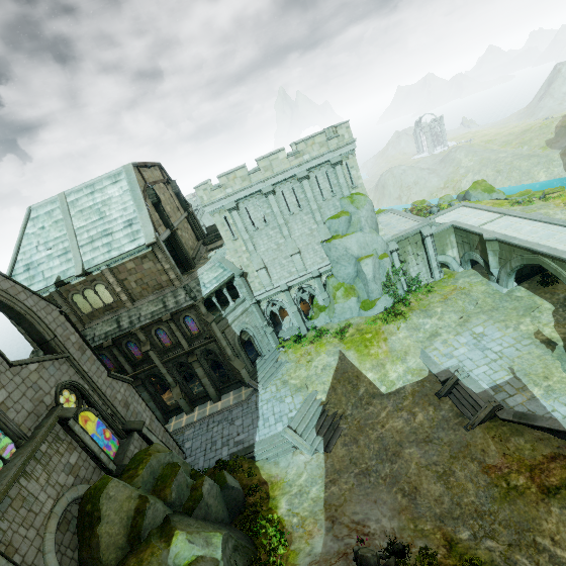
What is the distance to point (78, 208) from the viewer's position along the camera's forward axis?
87.4ft

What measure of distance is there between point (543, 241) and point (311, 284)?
18.2 metres

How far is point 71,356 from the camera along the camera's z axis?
730 inches

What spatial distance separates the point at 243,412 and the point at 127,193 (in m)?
20.0

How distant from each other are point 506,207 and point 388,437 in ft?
114

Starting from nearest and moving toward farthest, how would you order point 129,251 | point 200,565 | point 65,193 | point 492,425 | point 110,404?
point 200,565
point 492,425
point 110,404
point 129,251
point 65,193

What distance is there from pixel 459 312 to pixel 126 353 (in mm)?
27746

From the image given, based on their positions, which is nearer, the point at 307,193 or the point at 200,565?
the point at 200,565

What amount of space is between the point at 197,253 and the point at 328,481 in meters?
23.3

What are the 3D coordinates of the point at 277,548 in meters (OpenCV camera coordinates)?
(-0.25, 13.15, 16.16)

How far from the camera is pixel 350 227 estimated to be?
2872cm

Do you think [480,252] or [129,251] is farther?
[480,252]

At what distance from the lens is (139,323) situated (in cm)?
2631

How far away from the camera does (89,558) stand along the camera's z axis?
13664 mm

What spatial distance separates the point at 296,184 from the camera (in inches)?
1095

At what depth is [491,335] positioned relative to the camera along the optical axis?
912 inches

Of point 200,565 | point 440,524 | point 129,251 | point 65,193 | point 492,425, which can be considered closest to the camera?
point 200,565

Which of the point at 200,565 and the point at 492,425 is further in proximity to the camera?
the point at 492,425

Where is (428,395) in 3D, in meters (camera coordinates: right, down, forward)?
(9.96, 7.70, 21.82)

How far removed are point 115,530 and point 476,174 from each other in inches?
3270

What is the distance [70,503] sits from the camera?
14581 mm

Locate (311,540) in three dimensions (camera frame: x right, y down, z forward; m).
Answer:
(1.46, 12.84, 16.20)

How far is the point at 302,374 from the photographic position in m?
27.9
